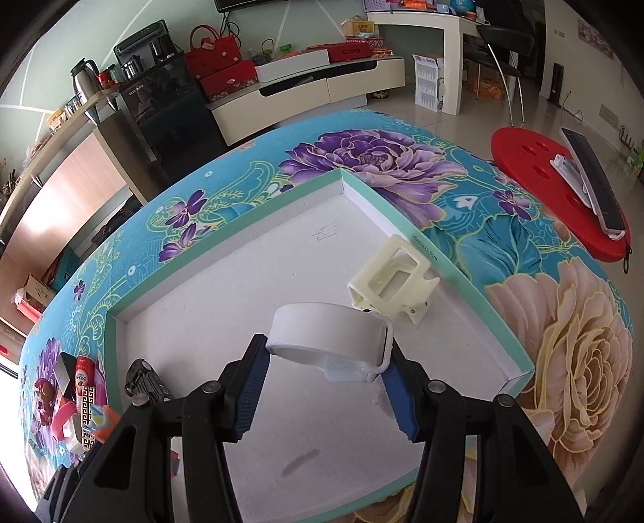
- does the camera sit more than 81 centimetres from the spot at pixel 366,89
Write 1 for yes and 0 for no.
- 1
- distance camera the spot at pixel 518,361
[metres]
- 0.109 metres
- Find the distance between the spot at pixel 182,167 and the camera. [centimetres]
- 100.7 centimetres
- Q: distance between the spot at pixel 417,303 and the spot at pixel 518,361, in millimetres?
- 78 millimetres
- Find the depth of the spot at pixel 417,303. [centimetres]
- 14.3 centimetres
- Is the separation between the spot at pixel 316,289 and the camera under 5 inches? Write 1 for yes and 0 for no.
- 0
